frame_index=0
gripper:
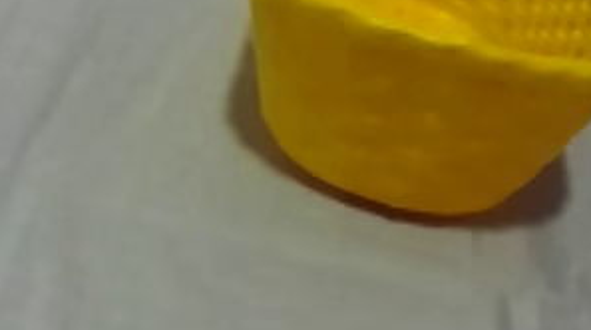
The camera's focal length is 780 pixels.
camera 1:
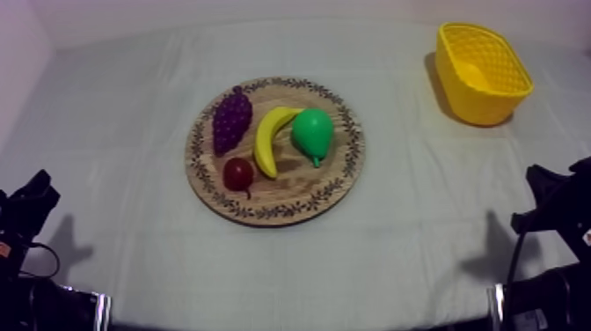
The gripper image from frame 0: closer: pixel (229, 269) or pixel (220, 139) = pixel (229, 269)
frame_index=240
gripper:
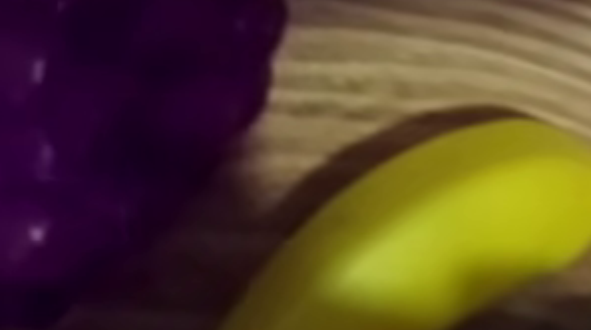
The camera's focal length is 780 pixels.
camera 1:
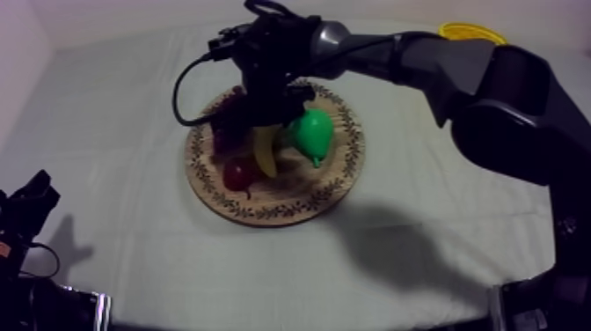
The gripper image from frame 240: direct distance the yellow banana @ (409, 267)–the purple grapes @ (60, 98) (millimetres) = 64
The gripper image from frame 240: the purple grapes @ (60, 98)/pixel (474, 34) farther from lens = pixel (474, 34)
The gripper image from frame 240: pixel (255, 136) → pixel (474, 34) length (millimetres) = 51
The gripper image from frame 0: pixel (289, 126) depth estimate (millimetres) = 353
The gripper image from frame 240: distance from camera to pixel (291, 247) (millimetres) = 139
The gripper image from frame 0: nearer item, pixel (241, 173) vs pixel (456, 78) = pixel (456, 78)
